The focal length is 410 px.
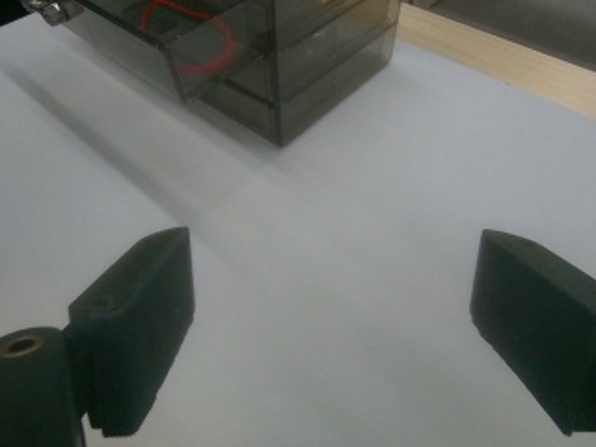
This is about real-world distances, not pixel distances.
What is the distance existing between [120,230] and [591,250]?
27.2 centimetres

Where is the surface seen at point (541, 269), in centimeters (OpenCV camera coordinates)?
(4.7, 0.9, 7.8)

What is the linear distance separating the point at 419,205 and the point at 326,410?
0.130 metres

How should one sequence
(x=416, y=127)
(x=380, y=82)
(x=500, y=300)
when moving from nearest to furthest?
1. (x=500, y=300)
2. (x=416, y=127)
3. (x=380, y=82)

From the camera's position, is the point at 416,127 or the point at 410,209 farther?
the point at 416,127

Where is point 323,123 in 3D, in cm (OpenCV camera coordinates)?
(1.8, -7.2, 29.2)

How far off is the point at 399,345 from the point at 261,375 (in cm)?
6.8

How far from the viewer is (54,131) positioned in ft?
0.962

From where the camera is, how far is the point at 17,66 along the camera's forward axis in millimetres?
342

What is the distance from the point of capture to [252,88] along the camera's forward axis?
0.817ft

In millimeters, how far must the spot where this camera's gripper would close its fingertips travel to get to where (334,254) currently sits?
118

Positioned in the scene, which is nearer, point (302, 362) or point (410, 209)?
point (302, 362)

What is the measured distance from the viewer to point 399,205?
247 mm

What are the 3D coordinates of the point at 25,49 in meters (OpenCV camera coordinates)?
(-0.243, -0.155, 0.357)

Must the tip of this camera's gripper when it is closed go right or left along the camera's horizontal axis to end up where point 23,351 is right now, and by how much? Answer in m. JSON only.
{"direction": "left", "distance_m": 0.051}

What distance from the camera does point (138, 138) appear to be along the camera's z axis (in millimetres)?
286

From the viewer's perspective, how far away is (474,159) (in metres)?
0.268

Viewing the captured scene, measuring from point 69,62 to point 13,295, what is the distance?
0.726 feet

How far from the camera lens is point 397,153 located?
27.3 centimetres

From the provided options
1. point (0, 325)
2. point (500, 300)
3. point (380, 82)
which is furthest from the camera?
point (380, 82)

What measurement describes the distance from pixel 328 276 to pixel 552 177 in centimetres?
16.1

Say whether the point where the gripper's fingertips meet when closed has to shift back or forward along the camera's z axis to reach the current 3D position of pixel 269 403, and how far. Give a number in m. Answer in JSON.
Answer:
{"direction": "forward", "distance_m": 0.072}

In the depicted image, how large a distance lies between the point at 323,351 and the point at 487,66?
0.997 ft

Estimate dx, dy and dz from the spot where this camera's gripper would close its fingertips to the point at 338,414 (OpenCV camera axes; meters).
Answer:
(0.009, 0.079, 0.069)

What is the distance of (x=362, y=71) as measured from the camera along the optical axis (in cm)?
30.1

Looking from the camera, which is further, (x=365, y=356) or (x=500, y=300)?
(x=365, y=356)

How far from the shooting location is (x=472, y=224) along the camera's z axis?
0.238 m
